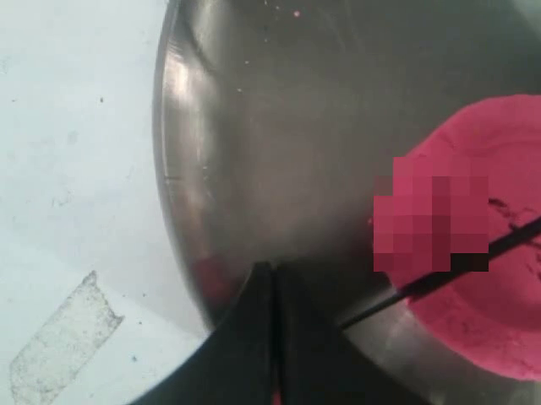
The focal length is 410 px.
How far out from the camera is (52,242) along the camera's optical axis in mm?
145

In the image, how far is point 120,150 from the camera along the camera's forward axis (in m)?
0.15

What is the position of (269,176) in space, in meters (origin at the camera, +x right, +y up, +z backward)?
(0.000, 0.002, -0.131)

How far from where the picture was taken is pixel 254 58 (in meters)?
0.14

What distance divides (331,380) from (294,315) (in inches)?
0.91

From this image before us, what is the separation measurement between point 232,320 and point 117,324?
0.07 m

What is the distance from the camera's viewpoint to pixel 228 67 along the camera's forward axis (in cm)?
13.7

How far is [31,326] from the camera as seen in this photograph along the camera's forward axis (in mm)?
142

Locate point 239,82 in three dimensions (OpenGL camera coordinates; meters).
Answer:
(-0.010, 0.033, -0.136)

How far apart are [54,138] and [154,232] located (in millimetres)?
53

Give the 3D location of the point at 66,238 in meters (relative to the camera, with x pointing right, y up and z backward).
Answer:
(-0.070, -0.019, -0.144)

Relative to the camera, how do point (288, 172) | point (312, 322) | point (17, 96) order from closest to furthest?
point (312, 322)
point (288, 172)
point (17, 96)

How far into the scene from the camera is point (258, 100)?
0.439ft

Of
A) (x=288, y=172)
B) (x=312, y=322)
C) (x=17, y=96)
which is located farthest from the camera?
(x=17, y=96)

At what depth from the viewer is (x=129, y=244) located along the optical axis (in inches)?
5.50

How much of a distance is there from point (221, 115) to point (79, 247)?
0.07 m

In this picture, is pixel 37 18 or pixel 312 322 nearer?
pixel 312 322

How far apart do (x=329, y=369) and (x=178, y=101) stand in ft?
0.34

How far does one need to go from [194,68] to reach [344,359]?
0.348 feet

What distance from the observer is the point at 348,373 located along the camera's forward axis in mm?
67

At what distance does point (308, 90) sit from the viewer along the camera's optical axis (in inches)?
5.11

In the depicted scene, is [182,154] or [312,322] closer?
[312,322]
